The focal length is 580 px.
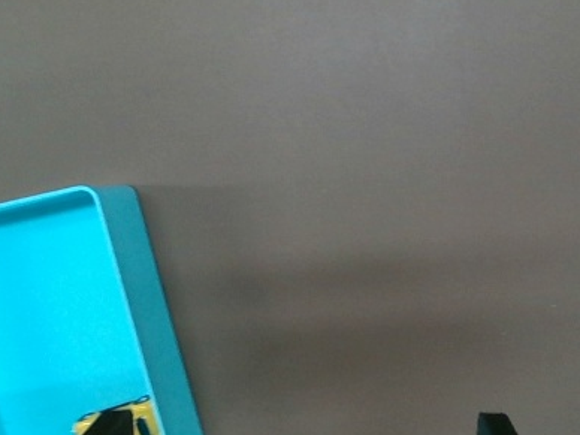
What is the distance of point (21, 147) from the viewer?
25.09 inches

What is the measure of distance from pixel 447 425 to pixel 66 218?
0.468 m

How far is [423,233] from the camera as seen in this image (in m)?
0.590

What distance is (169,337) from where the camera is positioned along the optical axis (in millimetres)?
618

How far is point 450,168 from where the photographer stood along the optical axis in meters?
0.574

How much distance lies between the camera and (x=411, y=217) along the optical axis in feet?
1.930

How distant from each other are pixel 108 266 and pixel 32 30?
0.842 ft

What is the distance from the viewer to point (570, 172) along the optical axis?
0.557m

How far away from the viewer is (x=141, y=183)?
24.55 inches

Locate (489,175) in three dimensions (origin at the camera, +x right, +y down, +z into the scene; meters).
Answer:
(0.202, -0.042, 0.569)

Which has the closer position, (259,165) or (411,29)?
(411,29)

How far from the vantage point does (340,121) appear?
58.2cm

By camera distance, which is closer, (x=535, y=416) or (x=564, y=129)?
(x=564, y=129)

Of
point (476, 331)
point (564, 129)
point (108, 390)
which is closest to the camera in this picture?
point (564, 129)

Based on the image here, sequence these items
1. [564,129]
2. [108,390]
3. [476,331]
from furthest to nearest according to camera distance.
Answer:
[108,390] → [476,331] → [564,129]

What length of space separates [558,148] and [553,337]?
19.8 centimetres

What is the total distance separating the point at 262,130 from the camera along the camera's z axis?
0.596 metres

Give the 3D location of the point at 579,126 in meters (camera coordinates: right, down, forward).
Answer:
(0.287, -0.091, 0.548)

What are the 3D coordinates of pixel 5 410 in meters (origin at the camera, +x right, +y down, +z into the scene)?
(-0.322, 0.219, 0.693)

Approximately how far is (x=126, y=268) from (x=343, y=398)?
272 millimetres

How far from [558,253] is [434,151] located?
0.166 metres

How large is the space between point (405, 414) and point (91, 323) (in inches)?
14.10
